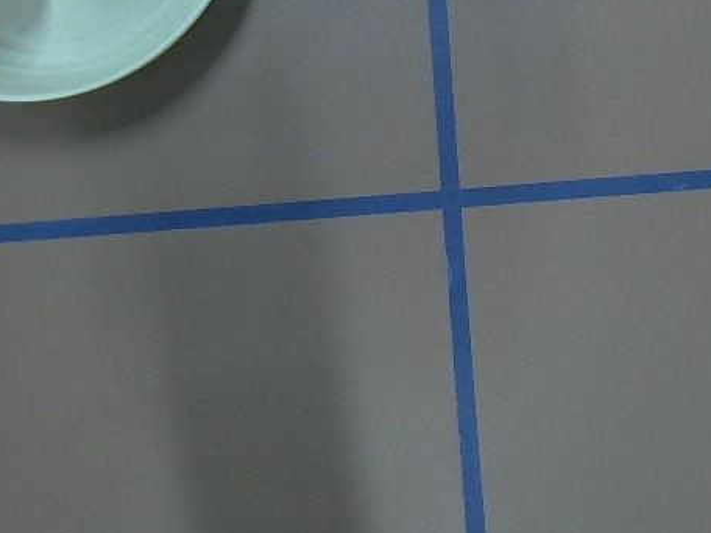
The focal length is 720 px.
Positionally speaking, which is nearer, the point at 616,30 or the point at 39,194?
the point at 616,30

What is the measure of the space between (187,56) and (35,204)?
117 mm

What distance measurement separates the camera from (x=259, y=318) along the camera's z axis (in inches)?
15.66

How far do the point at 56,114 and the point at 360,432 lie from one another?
9.47 inches

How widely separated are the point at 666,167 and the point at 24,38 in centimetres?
35.4

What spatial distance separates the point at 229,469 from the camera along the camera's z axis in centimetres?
40.1

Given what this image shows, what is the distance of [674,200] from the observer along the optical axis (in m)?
0.377

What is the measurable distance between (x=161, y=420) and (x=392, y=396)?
126 millimetres

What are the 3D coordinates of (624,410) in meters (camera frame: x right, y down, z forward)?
(0.145, 0.078, 0.382)

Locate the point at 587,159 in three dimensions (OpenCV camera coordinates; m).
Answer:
(0.125, -0.058, 0.380)

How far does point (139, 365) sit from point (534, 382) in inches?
8.45

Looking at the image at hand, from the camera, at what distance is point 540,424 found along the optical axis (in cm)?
38.6

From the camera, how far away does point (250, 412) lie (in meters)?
0.399

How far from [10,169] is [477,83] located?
260 mm

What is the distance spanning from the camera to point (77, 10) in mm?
395

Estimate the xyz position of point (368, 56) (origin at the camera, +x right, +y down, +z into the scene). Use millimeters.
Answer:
(7, -114, 389)

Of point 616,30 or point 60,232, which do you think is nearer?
point 616,30

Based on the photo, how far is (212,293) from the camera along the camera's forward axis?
0.399 meters

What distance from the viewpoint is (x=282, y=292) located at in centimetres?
39.6

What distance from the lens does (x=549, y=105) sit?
0.381 meters
